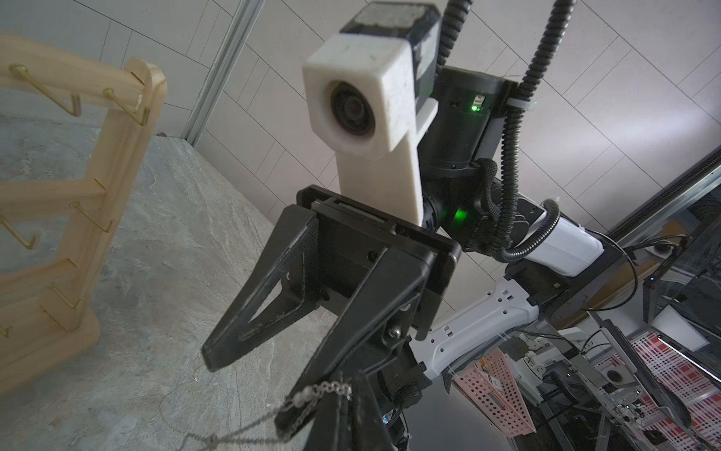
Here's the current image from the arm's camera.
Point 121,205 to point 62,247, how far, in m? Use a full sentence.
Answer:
Taking depth into account, point 121,205 and point 62,247 are 0.076 m apart.
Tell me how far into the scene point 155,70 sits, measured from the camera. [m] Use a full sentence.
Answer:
From the viewpoint of this photo, point 155,70 is 0.178 m away.
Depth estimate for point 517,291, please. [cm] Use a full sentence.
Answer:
The distance between the lens and point 517,291 is 38.6 cm.
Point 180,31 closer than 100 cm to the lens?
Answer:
Yep
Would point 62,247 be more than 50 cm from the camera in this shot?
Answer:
Nope
